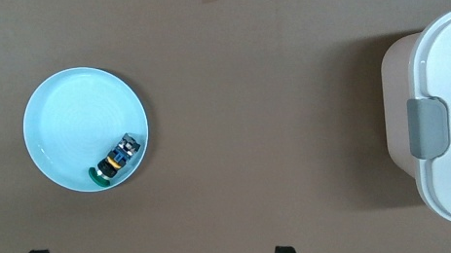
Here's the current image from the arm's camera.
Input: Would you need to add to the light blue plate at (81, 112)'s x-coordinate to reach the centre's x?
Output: Yes.
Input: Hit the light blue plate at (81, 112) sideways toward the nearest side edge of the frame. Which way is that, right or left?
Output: Left.
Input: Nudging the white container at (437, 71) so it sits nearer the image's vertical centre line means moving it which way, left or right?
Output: Left.
